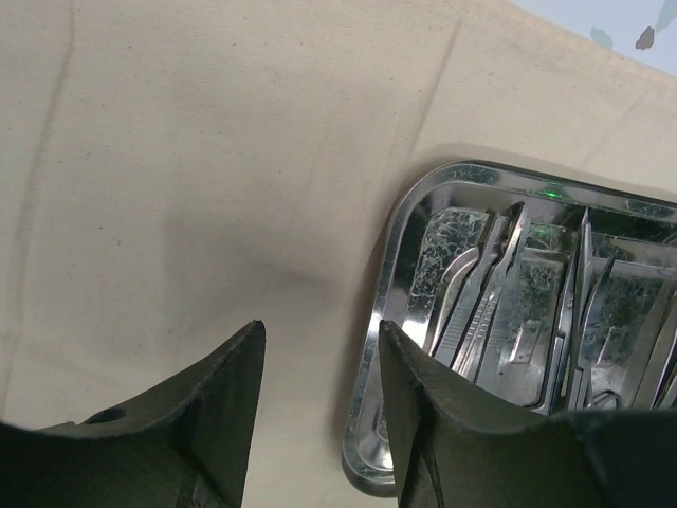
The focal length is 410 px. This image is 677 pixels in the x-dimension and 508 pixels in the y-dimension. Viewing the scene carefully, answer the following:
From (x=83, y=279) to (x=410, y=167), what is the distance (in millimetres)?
131

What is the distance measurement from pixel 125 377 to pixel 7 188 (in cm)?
7.8

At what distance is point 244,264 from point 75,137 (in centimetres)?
7.0

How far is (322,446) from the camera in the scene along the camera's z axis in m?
0.195

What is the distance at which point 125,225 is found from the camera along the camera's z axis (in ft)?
0.478

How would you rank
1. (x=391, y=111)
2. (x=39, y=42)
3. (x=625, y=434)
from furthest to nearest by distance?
(x=391, y=111)
(x=39, y=42)
(x=625, y=434)

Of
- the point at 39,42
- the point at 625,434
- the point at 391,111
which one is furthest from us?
the point at 391,111

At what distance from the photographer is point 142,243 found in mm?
149

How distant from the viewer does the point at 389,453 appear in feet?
0.669

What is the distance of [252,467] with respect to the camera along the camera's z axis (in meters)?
0.188

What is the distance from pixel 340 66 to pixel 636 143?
5.88 inches

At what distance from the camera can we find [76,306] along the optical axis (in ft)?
0.488

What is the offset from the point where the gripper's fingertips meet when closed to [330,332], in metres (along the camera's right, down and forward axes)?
(0.002, 0.008, 0.032)

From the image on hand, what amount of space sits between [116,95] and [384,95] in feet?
0.306

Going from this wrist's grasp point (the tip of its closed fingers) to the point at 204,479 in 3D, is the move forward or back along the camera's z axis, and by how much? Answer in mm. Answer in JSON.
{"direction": "back", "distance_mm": 70}

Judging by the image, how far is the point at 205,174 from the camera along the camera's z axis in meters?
0.148

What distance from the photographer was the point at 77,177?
0.137 meters

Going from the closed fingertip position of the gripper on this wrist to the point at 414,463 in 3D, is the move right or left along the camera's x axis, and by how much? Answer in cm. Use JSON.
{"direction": "right", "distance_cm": 2.2}

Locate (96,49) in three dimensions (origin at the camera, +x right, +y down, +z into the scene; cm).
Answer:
(-7.9, -6.6, 12.9)

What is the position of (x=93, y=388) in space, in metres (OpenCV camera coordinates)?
(-0.098, 0.051, 0.159)

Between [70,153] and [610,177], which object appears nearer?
[70,153]

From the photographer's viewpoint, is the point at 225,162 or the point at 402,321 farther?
the point at 402,321

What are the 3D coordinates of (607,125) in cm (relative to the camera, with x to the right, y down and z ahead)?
(12.1, -6.1, 18.8)

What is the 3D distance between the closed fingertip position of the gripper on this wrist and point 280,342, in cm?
3.5

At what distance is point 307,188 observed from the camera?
0.160 meters

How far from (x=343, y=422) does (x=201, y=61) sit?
0.533 feet

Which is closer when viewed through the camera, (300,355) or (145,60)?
(145,60)
